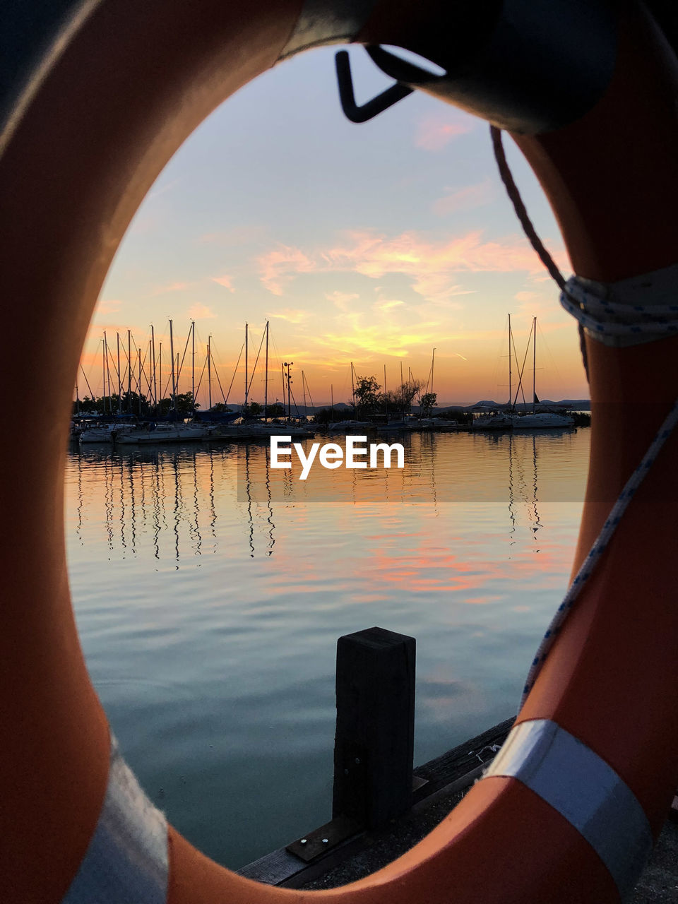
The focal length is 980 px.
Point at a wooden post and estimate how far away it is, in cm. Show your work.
Position in the image: (373, 727)
Endpoints: (371, 826), (377, 627)
Span in the image = √((377 − 371)² + (826 − 627)²) = 199 px
Real span ≈ 45.0 cm
Distance from the camera = focal length × real span / span in the image = 980 × 45.0 / 199 = 221.6 cm
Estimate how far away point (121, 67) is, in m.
1.48
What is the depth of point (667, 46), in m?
1.78
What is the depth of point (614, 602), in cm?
180.3
